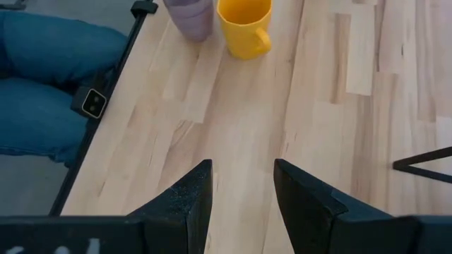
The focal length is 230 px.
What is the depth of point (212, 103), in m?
0.42
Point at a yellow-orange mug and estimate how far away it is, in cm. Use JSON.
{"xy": [245, 14], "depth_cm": 42.5}
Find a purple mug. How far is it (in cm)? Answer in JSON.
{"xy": [191, 11], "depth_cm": 38.8}
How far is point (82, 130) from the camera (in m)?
0.56
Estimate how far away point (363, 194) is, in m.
0.34
